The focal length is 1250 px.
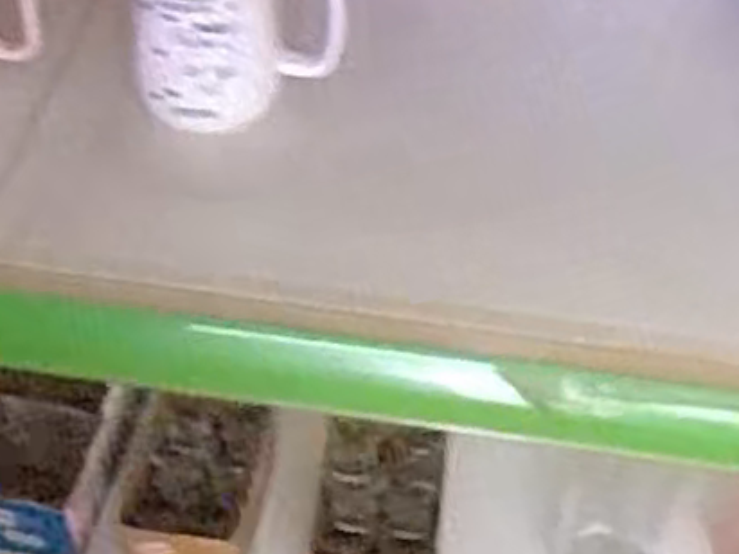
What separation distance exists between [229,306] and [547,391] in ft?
0.47

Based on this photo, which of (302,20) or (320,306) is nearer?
(320,306)

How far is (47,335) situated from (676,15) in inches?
14.98

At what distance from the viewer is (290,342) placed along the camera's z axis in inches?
21.81

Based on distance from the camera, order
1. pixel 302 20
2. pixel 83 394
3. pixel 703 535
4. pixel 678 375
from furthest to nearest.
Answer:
pixel 83 394 > pixel 703 535 > pixel 302 20 > pixel 678 375

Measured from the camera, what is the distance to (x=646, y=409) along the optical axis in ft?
1.78

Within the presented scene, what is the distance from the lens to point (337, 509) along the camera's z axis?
79.9cm

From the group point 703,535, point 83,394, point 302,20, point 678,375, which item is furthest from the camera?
point 83,394

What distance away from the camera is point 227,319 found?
0.55 metres

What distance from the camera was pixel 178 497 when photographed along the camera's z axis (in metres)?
0.80

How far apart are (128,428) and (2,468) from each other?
11.5cm

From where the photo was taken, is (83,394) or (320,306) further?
(83,394)

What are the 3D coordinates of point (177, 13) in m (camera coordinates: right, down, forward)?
(-0.091, -0.125, 0.583)

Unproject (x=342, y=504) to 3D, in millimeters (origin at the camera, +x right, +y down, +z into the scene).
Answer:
(-18, 142, 800)

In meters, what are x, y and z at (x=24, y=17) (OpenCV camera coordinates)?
(-0.184, -0.138, 0.647)

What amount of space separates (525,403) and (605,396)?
0.109ft

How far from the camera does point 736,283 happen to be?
616 mm

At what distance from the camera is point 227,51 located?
1.956ft

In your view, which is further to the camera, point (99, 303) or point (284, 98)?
point (284, 98)

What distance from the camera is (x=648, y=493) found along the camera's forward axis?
761mm

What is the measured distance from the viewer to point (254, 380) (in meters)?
0.56

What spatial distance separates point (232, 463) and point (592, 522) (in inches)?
8.70

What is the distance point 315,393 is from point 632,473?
0.28 m
